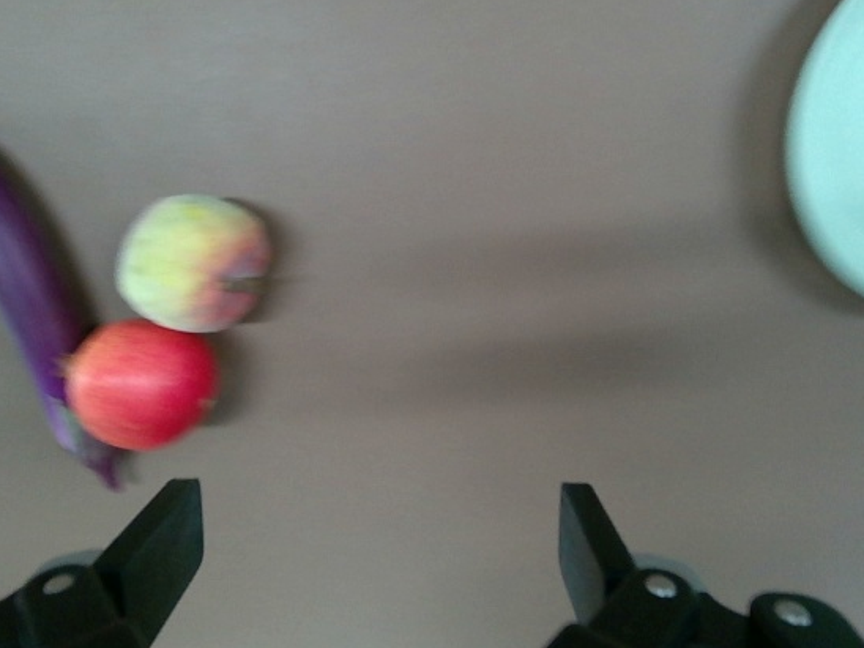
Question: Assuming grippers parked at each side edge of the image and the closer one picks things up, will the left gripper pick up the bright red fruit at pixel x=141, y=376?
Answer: yes

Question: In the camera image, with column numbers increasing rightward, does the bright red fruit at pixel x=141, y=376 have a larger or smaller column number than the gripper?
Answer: smaller

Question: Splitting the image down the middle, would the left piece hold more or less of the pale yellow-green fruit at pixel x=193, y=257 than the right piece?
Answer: more

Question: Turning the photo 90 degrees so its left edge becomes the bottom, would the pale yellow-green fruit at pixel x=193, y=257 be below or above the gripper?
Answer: below

